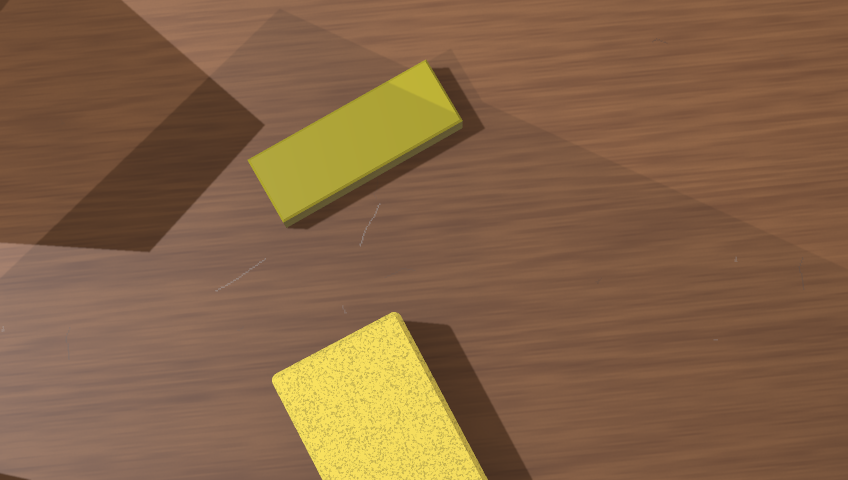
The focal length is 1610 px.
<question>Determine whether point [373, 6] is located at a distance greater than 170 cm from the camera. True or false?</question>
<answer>False</answer>
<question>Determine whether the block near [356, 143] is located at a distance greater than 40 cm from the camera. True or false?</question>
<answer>True</answer>
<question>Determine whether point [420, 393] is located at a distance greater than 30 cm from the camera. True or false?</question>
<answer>True</answer>
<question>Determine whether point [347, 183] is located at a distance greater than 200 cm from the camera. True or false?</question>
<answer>False</answer>
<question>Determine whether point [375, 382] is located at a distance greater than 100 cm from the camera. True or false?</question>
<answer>False</answer>
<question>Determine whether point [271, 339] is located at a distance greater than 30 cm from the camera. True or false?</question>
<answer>True</answer>
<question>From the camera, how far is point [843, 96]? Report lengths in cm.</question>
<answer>67.4 cm</answer>
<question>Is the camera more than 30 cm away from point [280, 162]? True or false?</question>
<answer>True</answer>
